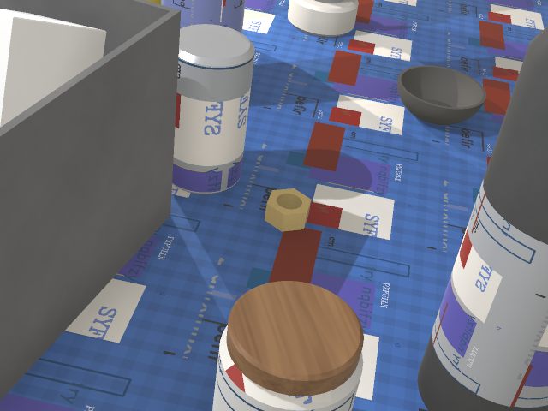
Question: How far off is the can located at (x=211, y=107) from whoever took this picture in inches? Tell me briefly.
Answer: Roughly 23.4 inches from the viewpoint.

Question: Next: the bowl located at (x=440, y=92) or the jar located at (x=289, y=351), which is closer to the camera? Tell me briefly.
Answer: The jar sits closer.

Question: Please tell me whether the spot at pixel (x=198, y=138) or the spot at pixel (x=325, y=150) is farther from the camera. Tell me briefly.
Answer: The more distant is the spot at pixel (x=325, y=150).

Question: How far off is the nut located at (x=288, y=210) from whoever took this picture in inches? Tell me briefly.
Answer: Somewhere near 24.2 inches.

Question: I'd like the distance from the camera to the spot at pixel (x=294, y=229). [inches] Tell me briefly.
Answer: Depth: 24.5 inches.

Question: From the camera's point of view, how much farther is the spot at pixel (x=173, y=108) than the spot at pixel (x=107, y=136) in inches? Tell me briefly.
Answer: About 3.1 inches further away.

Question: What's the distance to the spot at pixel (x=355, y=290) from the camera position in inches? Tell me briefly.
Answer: Roughly 22.7 inches from the viewpoint.

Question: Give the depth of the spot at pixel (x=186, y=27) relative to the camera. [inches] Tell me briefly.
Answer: Looks like 24.0 inches.

